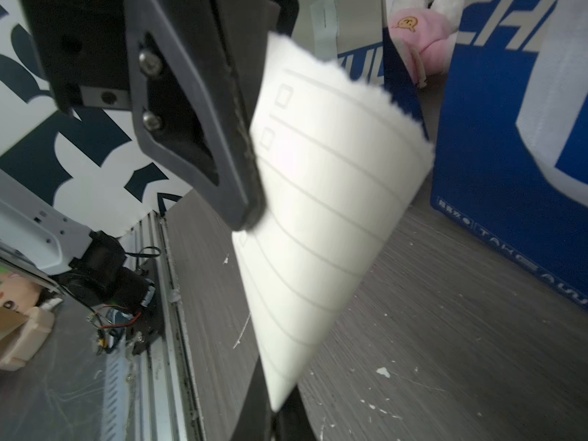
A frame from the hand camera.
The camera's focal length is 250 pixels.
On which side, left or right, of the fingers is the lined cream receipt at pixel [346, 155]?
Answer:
Right.
